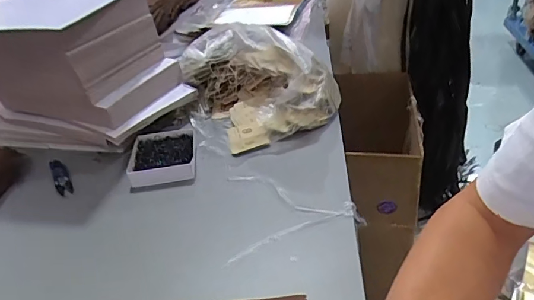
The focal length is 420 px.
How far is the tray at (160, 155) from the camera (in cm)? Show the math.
Edges: (126, 168), (195, 167)
Actual span ≈ 11.0 cm
Span in the image = sqrt((195 - 126)^2 + (168 - 167)^2) = 69 px
Distance = focal length * actual span / span in the image = 420 * 11.0 / 69 = 67.0 cm
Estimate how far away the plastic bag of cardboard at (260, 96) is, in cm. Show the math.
Edges: (197, 121), (334, 78)
Actual span ≈ 26.1 cm
Span in the image = sqrt((334 - 197)^2 + (121 - 78)^2) = 144 px
Distance = focal length * actual span / span in the image = 420 * 26.1 / 144 = 76.1 cm
